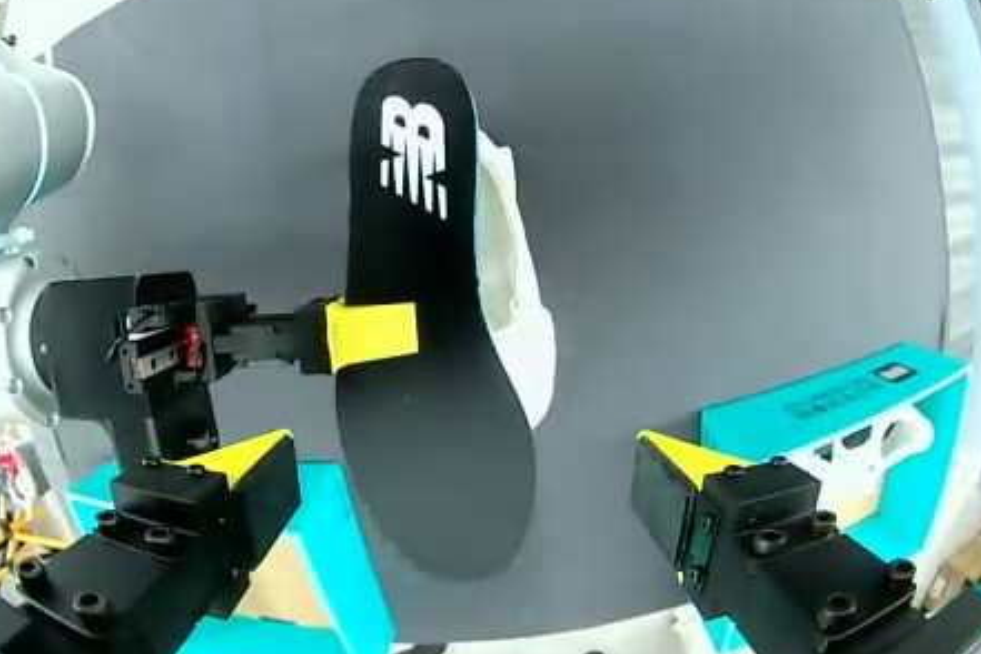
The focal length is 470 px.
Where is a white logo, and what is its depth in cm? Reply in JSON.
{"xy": [414, 134], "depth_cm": 20.5}
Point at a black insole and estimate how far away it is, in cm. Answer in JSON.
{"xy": [434, 430], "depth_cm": 20.1}
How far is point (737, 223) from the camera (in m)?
0.452
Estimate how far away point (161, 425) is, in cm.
16.3
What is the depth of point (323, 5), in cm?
45.6
